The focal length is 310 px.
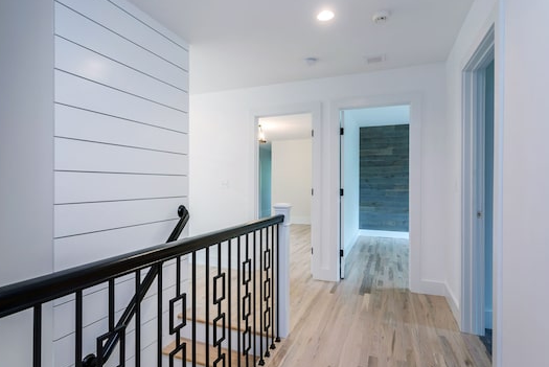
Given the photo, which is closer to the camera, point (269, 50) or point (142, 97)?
point (142, 97)

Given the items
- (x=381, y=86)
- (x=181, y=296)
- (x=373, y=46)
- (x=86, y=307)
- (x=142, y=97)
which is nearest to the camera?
(x=181, y=296)

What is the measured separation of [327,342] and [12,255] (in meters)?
2.16

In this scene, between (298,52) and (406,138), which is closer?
(298,52)

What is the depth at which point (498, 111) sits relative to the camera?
177 centimetres

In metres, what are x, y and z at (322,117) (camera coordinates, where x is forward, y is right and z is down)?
(3.86, 0.57, -0.80)

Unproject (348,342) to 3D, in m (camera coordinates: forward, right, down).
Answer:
(2.40, 0.55, 1.19)

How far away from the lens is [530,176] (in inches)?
56.4

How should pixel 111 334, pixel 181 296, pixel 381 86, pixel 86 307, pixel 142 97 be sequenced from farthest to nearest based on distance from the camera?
pixel 381 86 > pixel 142 97 > pixel 86 307 > pixel 181 296 > pixel 111 334

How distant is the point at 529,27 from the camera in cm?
143

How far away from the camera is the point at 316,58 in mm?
3196

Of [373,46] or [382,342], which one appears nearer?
[382,342]

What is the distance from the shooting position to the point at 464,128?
8.61 ft

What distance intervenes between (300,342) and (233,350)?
1.80 feet

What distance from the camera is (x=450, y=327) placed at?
2.67m

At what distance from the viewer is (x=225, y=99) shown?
4.27 meters

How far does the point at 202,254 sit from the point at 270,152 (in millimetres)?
5887

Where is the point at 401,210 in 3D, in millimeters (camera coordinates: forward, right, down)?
(7156, 2778, 603)

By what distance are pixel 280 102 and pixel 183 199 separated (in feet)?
6.51

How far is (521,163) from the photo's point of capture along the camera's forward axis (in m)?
1.52

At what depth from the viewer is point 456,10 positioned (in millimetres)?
2398

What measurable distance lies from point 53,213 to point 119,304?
82 cm

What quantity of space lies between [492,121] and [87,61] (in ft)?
10.0
